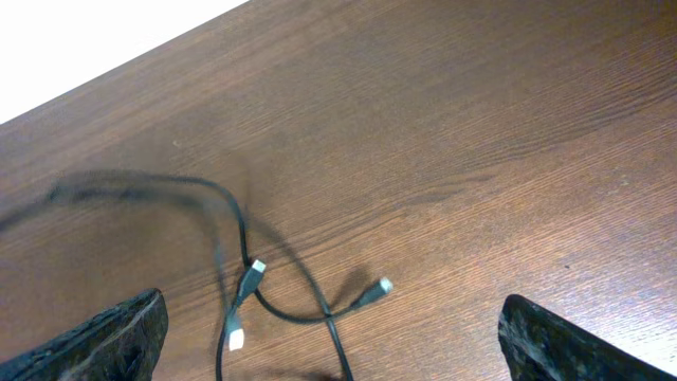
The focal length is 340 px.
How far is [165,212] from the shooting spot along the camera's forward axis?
438 millimetres

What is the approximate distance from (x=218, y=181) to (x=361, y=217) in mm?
191

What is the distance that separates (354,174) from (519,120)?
0.193 meters

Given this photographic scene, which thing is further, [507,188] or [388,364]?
[507,188]

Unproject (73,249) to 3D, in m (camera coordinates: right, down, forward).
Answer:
(-0.347, 0.080, 0.450)

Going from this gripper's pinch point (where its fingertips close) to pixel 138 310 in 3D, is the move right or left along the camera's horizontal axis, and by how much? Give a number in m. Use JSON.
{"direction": "left", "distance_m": 0.047}

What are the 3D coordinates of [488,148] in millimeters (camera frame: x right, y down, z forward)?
(167, -44, 376)

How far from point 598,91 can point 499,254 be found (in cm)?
21.5

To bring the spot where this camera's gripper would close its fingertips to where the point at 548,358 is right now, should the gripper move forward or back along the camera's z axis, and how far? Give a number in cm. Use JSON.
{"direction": "back", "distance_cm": 1.9}

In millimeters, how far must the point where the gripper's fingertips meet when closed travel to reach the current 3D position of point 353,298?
269

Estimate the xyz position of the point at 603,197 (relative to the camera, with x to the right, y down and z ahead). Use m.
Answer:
(0.263, 0.008, 0.334)

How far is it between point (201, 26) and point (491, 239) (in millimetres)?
523

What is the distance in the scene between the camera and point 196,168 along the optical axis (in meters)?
0.452

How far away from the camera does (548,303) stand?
314 millimetres

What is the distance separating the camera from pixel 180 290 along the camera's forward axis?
1.301 feet

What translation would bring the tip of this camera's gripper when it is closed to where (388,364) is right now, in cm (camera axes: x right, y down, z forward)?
(5.0, 13.2, 23.0)

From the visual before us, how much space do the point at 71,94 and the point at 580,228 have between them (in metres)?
0.733

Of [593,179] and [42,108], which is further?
[42,108]

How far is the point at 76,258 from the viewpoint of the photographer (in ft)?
1.457

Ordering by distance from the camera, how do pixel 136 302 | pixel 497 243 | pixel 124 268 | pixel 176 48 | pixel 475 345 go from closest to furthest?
pixel 136 302, pixel 475 345, pixel 497 243, pixel 124 268, pixel 176 48

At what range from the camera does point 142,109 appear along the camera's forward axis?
0.511 meters

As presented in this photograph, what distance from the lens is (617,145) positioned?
348mm

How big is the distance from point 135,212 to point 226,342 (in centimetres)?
21.5

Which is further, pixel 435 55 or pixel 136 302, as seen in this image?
pixel 435 55

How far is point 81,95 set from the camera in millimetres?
551

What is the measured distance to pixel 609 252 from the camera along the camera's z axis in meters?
0.317

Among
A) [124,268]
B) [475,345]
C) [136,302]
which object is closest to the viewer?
[136,302]
